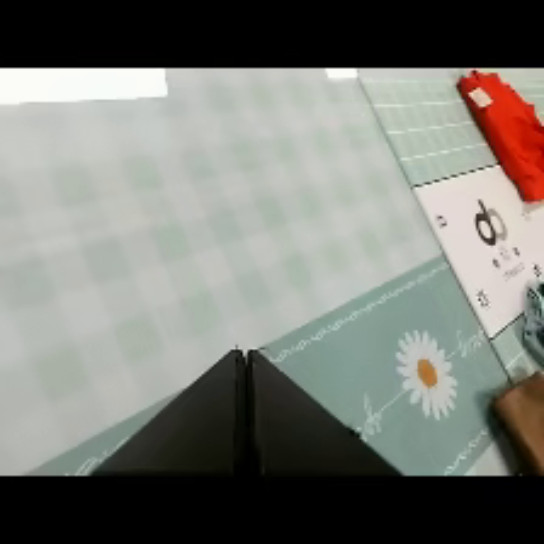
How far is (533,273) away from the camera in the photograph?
40.45 inches

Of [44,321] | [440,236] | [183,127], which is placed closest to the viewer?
[44,321]

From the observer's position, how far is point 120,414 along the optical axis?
0.492m

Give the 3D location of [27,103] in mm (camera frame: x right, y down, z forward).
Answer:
(-207, -164, 535)

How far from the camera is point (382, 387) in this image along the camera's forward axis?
69.7cm

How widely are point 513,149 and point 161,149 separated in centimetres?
76.6

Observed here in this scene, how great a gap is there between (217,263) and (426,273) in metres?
0.361

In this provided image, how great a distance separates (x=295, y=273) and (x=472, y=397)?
0.328m

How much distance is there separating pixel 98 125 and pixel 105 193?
75mm

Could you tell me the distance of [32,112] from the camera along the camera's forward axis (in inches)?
21.05

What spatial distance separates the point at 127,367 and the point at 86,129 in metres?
0.235

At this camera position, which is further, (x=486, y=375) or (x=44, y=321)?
(x=486, y=375)

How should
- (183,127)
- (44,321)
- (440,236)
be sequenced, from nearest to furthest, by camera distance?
(44,321) → (183,127) → (440,236)

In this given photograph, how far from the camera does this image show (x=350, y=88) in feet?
2.902

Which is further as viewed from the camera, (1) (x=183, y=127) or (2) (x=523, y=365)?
(2) (x=523, y=365)

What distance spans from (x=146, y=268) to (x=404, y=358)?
363 millimetres

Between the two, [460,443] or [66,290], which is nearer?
[66,290]

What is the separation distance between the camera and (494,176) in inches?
42.28

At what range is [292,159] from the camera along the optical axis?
737 mm

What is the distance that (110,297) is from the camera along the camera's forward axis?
52.0 cm

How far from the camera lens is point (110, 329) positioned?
1.676ft

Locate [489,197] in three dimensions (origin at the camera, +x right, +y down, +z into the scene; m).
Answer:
(0.415, -0.148, 1.027)

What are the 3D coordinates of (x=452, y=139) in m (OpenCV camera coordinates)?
(0.352, -0.251, 1.029)
